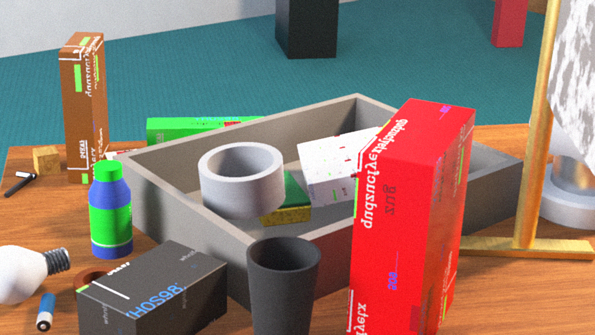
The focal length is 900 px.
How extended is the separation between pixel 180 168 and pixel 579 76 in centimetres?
52.7

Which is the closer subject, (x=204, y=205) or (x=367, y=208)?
(x=367, y=208)

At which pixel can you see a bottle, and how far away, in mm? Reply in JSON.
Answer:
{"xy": [110, 212], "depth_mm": 981}

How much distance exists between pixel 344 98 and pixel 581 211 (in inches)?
14.68

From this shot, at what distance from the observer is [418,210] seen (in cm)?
75.5

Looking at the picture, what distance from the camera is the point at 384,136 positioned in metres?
0.791

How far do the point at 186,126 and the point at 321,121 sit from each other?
0.188 metres

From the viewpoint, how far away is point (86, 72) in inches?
44.01

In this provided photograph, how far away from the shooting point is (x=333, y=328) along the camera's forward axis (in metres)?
0.896

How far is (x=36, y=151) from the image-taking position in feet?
3.935

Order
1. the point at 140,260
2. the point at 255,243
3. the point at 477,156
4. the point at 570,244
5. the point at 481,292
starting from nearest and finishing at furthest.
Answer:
the point at 255,243, the point at 140,260, the point at 481,292, the point at 570,244, the point at 477,156

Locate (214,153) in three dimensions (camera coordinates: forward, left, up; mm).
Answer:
(1032, 95, 16)

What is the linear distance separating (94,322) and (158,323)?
6.1 cm

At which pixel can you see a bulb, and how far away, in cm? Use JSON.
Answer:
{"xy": [27, 271], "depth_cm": 89.5}

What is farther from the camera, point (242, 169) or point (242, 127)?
point (242, 127)

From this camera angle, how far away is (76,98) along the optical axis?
3.715ft

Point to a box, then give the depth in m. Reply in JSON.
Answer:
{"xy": [156, 294], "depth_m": 0.833}

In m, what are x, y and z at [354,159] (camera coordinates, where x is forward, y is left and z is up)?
(1.104, -0.070, 0.009)

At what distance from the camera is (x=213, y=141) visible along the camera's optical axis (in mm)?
1156

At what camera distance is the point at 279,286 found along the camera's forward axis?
0.789 meters
